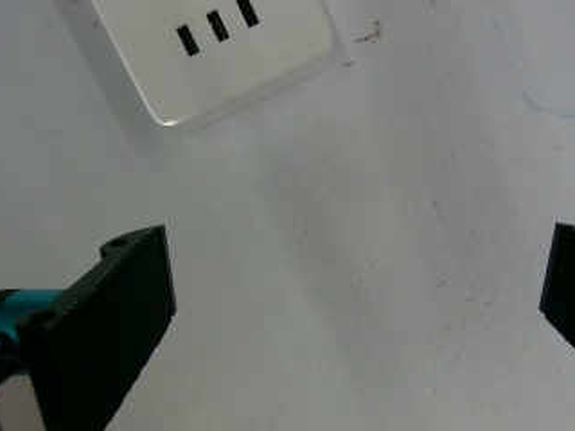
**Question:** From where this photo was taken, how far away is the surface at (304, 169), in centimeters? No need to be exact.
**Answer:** approx. 20 cm

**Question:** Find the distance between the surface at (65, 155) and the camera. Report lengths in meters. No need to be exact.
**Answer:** approx. 0.20 m

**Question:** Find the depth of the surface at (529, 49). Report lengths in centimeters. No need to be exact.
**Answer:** approx. 19 cm

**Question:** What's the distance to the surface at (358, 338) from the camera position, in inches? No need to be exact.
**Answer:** approx. 8 in

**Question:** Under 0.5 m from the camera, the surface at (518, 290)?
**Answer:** yes

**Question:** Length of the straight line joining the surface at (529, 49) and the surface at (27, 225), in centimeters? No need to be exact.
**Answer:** approx. 27 cm

